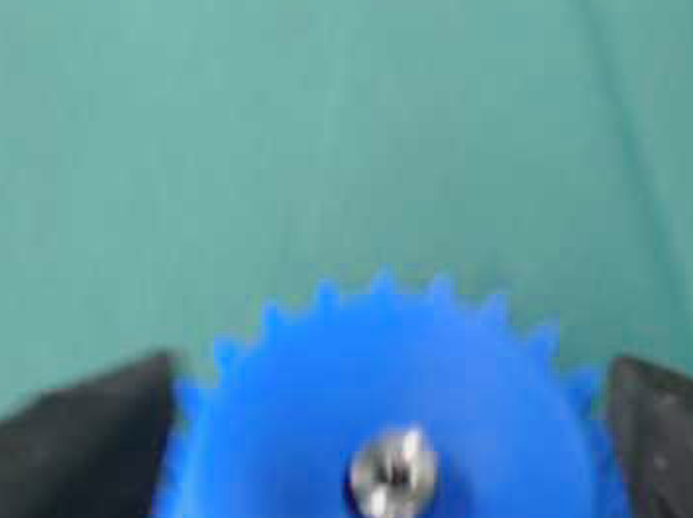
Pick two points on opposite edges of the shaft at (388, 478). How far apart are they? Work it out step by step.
Actual span ≈ 1.2 cm
Edge pixels: (348, 478), (434, 478)
Apparent span = 434 - 348 = 86 px
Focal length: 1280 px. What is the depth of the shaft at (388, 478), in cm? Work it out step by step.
Depth = focal length * actual span / apparent span = 1280 * 1.2 / 86 = 17.9 cm
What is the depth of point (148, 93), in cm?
25.6
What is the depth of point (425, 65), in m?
0.258
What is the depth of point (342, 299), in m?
0.192
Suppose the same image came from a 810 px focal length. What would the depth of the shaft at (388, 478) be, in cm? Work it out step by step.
Depth = focal length * actual span / apparent span = 810 * 1.2 / 86 = 11.3 cm
